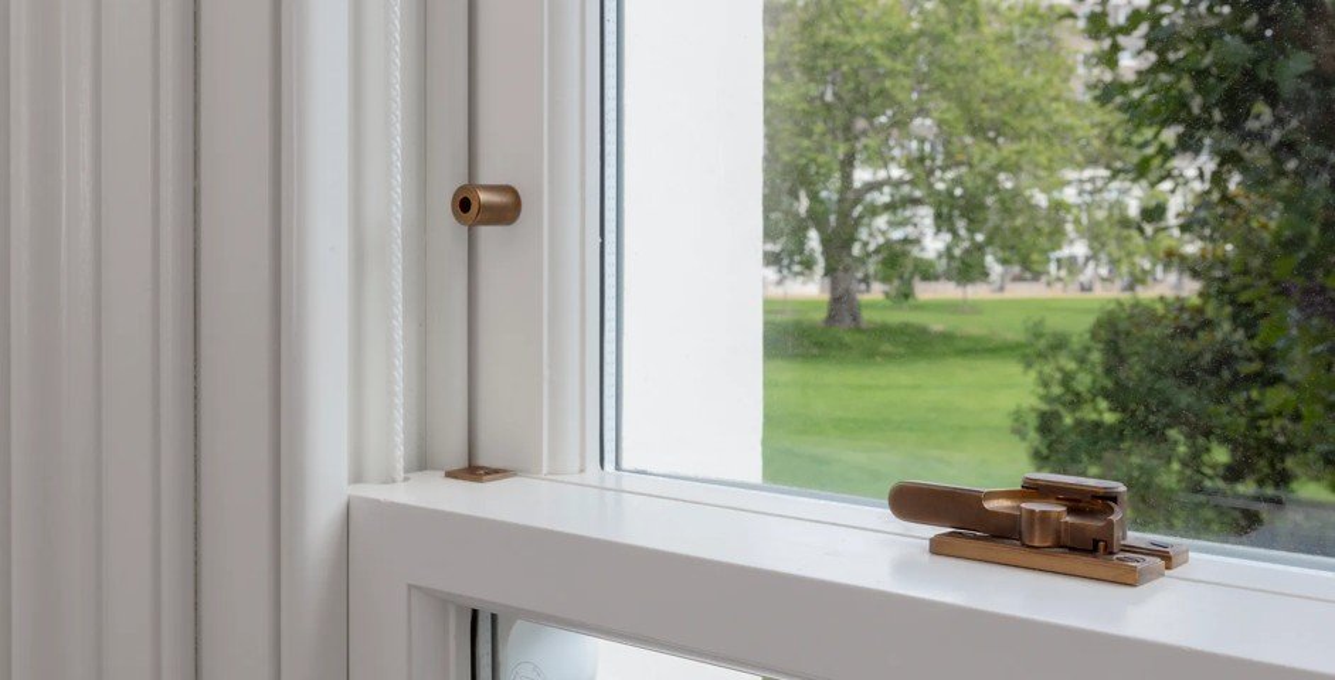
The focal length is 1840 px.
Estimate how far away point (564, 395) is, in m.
0.660
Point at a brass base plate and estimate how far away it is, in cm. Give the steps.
Position in the image: (1048, 557)
Opposite edges: (931, 540), (1161, 574)
Size in pixels = √((1161 − 931)² + (574 − 540)²) = 232 px
Physical size ≈ 6.5 cm
Depth = focal length × physical size ÷ size in pixels = 1840 × 6.5 ÷ 232 = 51.6 cm
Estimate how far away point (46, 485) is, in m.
0.663
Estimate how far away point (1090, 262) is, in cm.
55.8
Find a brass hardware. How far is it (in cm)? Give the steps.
Position in the image: (1039, 527)
Opposite edges: (889, 499), (1186, 553)
Size in pixels = √((1186 − 889)² + (553 − 499)²) = 302 px
Physical size ≈ 8.6 cm
Depth = focal length × physical size ÷ size in pixels = 1840 × 8.6 ÷ 302 = 52.4 cm
